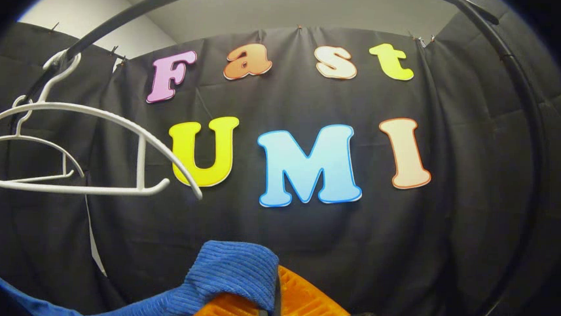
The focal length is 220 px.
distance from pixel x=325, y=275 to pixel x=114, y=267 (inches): 36.9
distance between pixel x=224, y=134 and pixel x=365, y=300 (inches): 39.0
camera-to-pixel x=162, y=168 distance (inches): 32.0
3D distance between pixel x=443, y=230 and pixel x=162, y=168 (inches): 49.5
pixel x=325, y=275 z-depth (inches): 25.1
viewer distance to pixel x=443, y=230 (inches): 24.9
